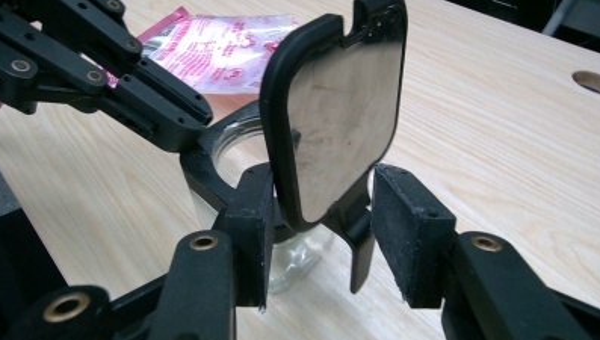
Looking through the camera, the hinged lid at 337,112 is about 10 cm away.
From the lens, point 410,133 is about 31 cm away.
The photo places point 247,299 at a depth of 7 cm.
